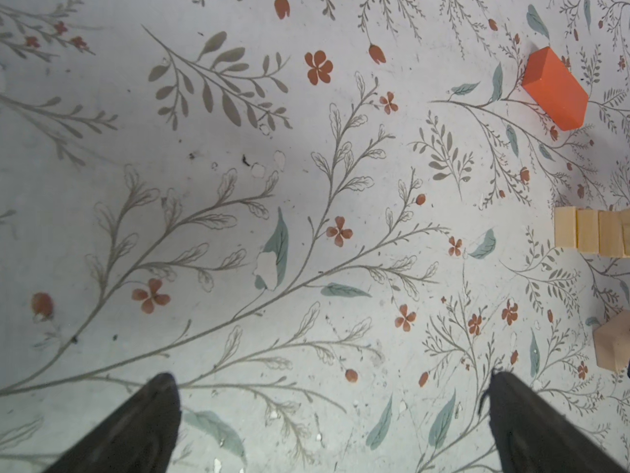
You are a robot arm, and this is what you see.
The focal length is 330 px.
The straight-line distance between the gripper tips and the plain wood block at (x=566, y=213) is 24.3 cm.
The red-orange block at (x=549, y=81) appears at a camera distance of 24.4 cm.
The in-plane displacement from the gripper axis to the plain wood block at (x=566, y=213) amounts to 17.8 cm to the right and 3.4 cm down.
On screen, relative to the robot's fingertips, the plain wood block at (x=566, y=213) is higher.
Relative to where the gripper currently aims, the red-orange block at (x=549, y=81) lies 15.9 cm to the right and 5.4 cm up.
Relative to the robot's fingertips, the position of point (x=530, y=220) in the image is higher.
